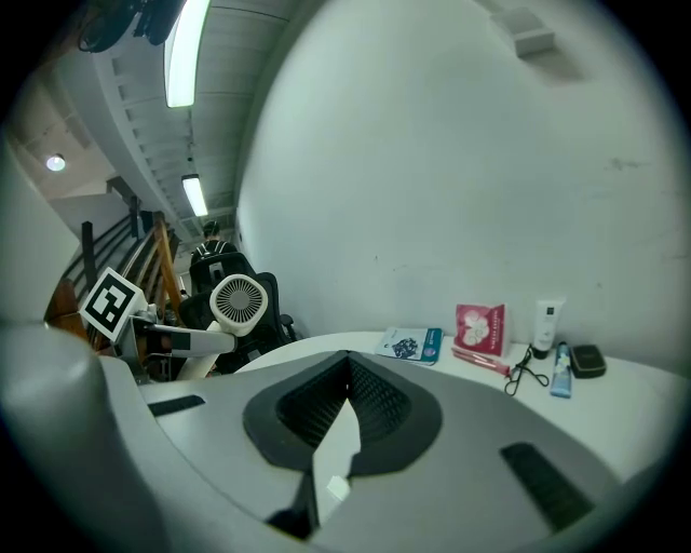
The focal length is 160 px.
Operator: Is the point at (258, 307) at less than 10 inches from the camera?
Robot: Yes
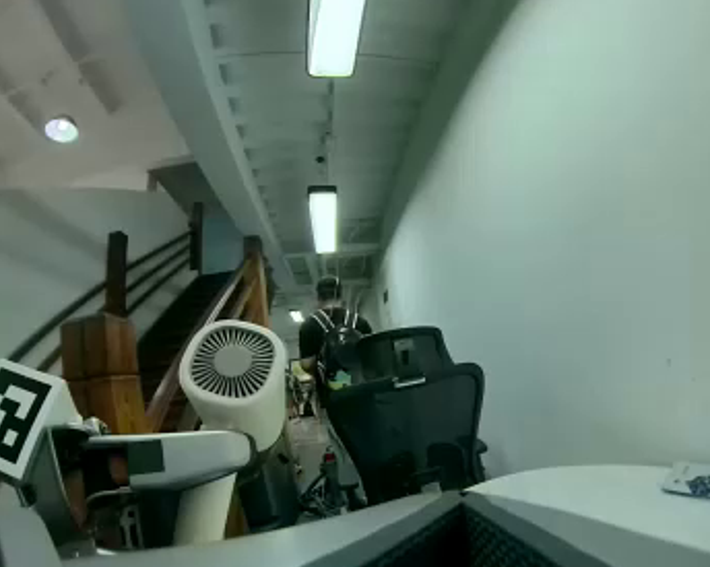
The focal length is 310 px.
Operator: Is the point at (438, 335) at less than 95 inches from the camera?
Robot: Yes
